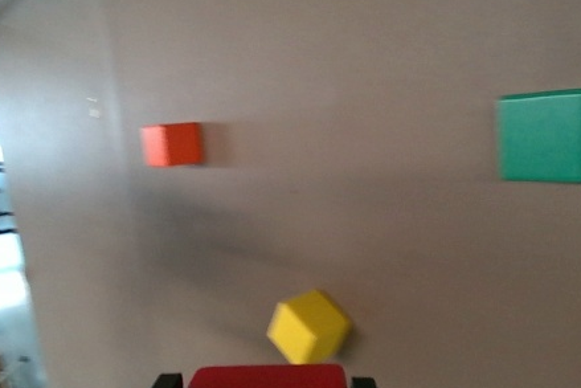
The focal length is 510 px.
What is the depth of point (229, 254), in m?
0.632
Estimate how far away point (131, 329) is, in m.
0.915
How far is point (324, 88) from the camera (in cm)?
46.4
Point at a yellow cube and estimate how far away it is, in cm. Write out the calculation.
Position in the image: (310, 327)
Endpoints: (281, 302), (333, 354)
Apparent span = sqrt((333 - 281)^2 + (354 - 302)^2) = 74 px
Physical span: about 7.4 cm
Distance from the camera = focal length * physical span / apparent span = 510 * 7.4 / 74 = 51.0 cm
